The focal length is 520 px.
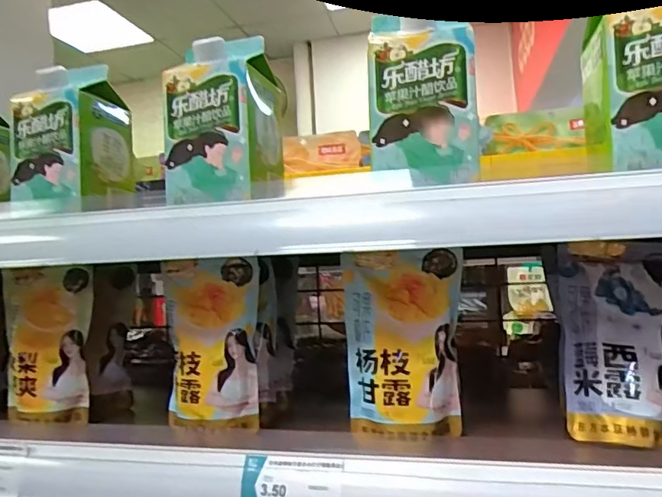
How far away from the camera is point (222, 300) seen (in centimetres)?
40.6

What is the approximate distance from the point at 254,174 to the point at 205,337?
13.1cm

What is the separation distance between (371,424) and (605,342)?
174 millimetres

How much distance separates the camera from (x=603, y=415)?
344mm

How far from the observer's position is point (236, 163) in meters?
0.377

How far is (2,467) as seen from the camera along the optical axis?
1.291ft

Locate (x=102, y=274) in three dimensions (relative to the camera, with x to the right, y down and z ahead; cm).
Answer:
(-21.4, 2.5, 48.3)

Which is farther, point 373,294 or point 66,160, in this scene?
point 66,160

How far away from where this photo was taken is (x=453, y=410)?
371 millimetres

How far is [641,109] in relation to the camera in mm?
324

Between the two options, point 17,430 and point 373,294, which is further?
point 17,430

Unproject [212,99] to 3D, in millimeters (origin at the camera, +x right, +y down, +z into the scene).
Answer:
(-89, -112, 387)

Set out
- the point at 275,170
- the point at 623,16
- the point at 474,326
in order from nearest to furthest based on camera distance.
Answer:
1. the point at 623,16
2. the point at 275,170
3. the point at 474,326

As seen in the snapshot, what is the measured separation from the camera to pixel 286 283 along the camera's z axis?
47.1cm

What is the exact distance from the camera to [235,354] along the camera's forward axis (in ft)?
1.301

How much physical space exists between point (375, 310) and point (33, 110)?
1.108 ft

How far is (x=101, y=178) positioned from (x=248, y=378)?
0.213m

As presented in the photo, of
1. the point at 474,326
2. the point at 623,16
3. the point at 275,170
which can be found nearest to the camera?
the point at 623,16

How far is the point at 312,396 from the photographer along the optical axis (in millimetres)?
527

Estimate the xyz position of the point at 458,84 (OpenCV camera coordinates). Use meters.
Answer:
(0.085, -0.109, 0.343)

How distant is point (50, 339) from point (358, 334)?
0.909 ft

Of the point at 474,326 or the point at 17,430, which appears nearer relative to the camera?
the point at 17,430

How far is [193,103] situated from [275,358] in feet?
0.748
